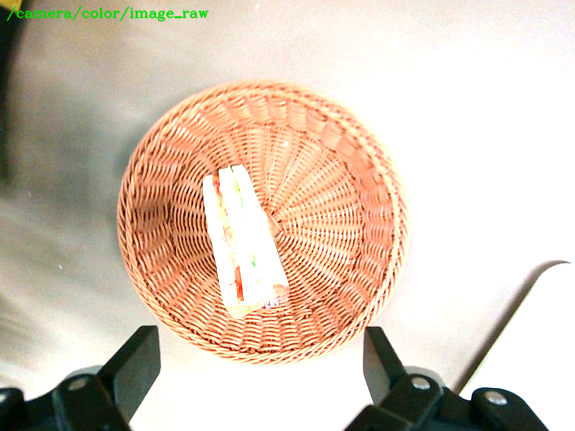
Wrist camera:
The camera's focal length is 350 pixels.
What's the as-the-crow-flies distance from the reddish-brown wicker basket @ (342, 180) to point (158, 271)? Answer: approx. 8.8 inches
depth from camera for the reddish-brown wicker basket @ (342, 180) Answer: approx. 14.6 inches
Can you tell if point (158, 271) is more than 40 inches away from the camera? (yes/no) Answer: no
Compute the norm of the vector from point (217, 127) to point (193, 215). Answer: approx. 4.0 inches
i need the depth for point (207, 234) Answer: approx. 15.4 inches
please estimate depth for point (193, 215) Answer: approx. 15.4 inches
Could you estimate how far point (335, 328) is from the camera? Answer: approx. 14.6 inches
